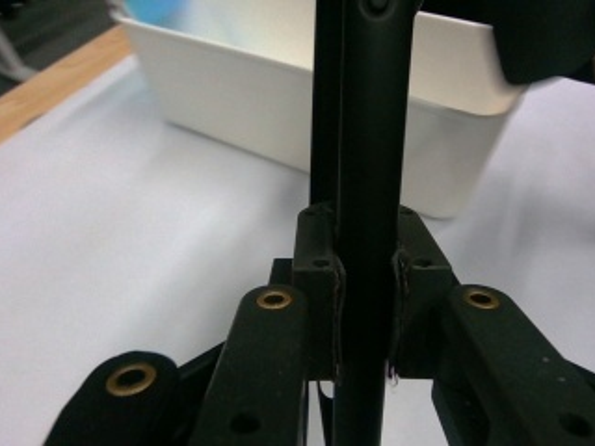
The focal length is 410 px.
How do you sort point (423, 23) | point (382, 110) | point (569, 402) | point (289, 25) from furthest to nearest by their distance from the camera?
1. point (289, 25)
2. point (423, 23)
3. point (382, 110)
4. point (569, 402)

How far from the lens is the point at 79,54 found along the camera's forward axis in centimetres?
48.2

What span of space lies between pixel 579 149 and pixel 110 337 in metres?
0.369

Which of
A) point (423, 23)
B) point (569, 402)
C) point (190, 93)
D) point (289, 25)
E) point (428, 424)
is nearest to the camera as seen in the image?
point (569, 402)

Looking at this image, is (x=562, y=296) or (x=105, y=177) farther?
(x=105, y=177)

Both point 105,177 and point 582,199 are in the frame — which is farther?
point 105,177

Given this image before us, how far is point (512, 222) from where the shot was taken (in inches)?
10.84

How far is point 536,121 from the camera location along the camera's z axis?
1.114 ft

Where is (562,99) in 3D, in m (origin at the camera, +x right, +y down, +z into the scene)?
(0.243, -0.113, 0.357)

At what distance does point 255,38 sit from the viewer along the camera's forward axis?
35.4cm

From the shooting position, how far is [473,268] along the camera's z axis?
254 mm

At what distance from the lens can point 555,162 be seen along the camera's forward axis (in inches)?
12.15

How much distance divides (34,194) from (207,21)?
0.661 ft

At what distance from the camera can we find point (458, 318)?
0.219ft

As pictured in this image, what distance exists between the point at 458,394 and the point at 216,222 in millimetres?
237

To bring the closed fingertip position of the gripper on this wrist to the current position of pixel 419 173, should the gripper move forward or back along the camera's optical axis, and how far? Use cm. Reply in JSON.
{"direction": "forward", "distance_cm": 13.5}

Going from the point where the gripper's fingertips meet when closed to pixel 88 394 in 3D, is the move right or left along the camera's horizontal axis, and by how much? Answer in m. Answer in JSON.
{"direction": "left", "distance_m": 0.044}

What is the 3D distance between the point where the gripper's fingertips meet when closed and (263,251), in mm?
163

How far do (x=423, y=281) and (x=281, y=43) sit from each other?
0.317 m

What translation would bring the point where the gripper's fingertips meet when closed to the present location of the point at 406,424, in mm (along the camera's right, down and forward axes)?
(40, 95, 88)

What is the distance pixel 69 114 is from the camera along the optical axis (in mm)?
376

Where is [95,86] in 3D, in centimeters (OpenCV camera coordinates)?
(-19.7, -13.4, 40.2)

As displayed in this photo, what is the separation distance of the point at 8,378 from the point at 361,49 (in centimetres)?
26.0

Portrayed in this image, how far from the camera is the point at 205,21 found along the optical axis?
0.358 meters

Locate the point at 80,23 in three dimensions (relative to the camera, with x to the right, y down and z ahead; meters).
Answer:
(-0.976, -0.903, 1.859)

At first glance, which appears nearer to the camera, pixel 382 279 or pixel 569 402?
pixel 569 402

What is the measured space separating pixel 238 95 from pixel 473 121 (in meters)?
0.156
